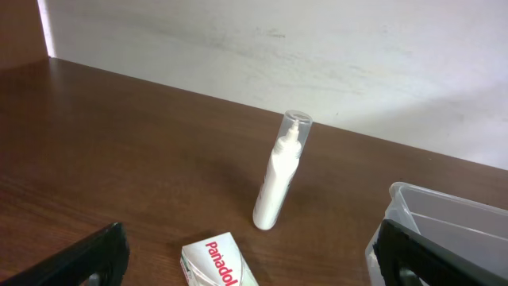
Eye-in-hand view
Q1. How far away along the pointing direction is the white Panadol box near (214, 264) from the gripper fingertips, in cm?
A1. 8.6cm.

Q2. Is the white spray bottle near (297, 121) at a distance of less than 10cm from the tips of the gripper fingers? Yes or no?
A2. No.

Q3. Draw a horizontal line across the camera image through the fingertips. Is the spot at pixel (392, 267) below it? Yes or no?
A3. Yes.

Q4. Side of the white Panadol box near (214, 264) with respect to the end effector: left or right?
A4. Left.

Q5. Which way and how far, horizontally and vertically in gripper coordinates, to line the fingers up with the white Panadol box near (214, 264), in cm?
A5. 3.5cm left, then 12.5cm down.

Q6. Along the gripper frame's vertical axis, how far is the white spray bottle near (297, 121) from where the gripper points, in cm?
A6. 2.2cm down.

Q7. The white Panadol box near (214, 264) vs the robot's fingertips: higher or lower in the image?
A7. Lower.

